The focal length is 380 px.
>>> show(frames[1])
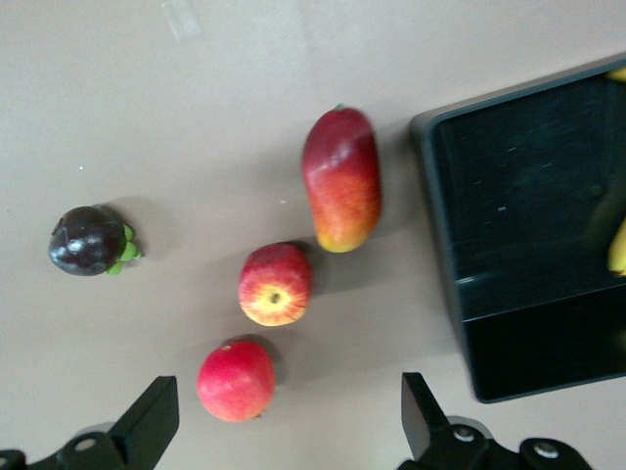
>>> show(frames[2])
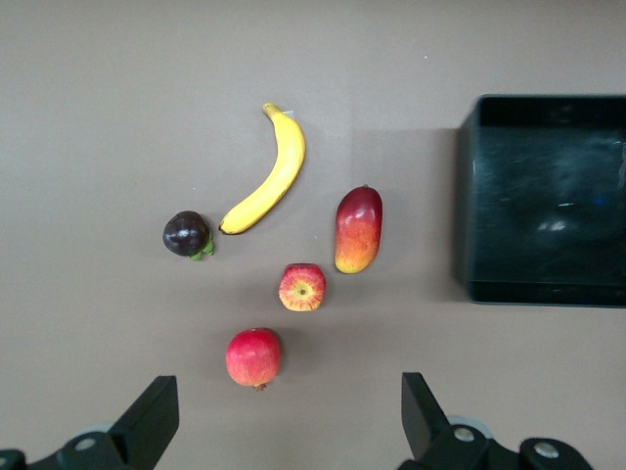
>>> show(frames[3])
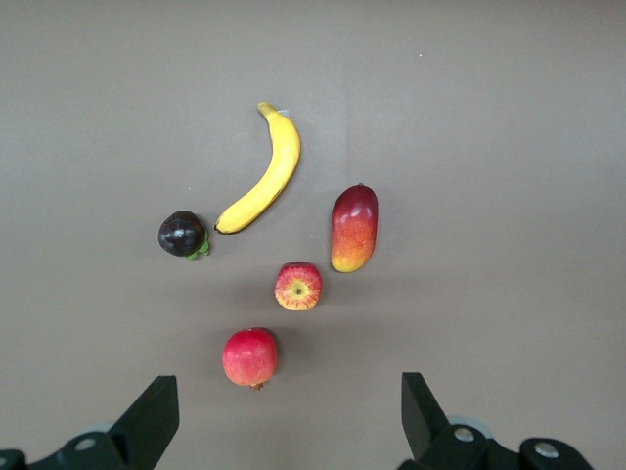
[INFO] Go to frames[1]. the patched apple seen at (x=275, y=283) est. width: 6.2 cm
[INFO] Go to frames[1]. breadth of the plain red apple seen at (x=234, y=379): 7.9 cm
